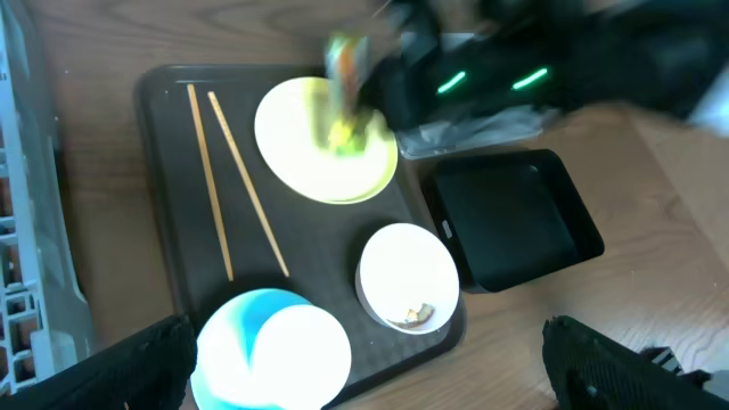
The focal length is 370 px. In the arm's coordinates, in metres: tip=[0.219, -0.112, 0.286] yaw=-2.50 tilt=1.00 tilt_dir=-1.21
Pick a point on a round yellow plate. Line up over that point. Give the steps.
Round yellow plate: at (340, 180)
Going straight down, the gripper lands at: (249, 375)
Offset right in the image ≈ 0.086 m
Offset up in the image ≈ 0.227 m
Image right, in the arm's axes = (cos(yaw), sin(yaw)) = (cos(-2.50), sin(-2.50)) = (-0.801, -0.598)
Image up, in the arm's axes = (-sin(yaw), cos(yaw)) = (0.598, -0.801)
Move = offset right · image right + offset up · image up = 0.086 · (-0.801, -0.598) + 0.227 · (0.598, -0.801) = (0.067, -0.233) m
New position = tip + move = (0.219, -0.112) + (0.067, -0.233) = (0.286, -0.345) m
Distance to move = √(0.067² + (-0.233)²) = 0.242 m
Lined up before moving (within 0.02 m)? 0.242 ≥ 0.02, so no
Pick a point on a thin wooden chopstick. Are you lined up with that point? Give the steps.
Thin wooden chopstick: at (211, 95)
Going straight down, the gripper lands at: (249, 375)
Offset right in the image ≈ -0.081 m
Offset up in the image ≈ 0.305 m
Image right, in the arm's axes = (cos(yaw), sin(yaw)) = (cos(-2.50), sin(-2.50)) = (-0.801, -0.598)
Image up, in the arm's axes = (-sin(yaw), cos(yaw)) = (0.598, -0.801)
Move = offset right · image right + offset up · image up = -0.081 · (-0.801, -0.598) + 0.305 · (0.598, -0.801) = (0.247, -0.196) m
New position = tip + move = (0.219, -0.112) + (0.247, -0.196) = (0.466, -0.308) m
Distance to move = √(0.247² + (-0.196)²) = 0.315 m
Lined up (within 0.02 m)? 0.315 ≥ 0.02, so no
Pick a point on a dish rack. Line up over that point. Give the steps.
Dish rack: at (47, 328)
Going straight down, the gripper lands at: (249, 375)
Offset right in the image ≈ -0.124 m
Offset up in the image ≈ 0.020 m
Image right, in the arm's axes = (cos(yaw), sin(yaw)) = (cos(-2.50), sin(-2.50)) = (-0.801, -0.598)
Image up, in the arm's axes = (-sin(yaw), cos(yaw)) = (0.598, -0.801)
Move = offset right · image right + offset up · image up = -0.124 · (-0.801, -0.598) + 0.020 · (0.598, -0.801) = (0.111, 0.058) m
New position = tip + move = (0.219, -0.112) + (0.111, 0.058) = (0.330, -0.054) m
Distance to move = √(0.111² + 0.058²) = 0.125 m
Lined up before moving (within 0.02 m)? 0.125 ≥ 0.02, so no
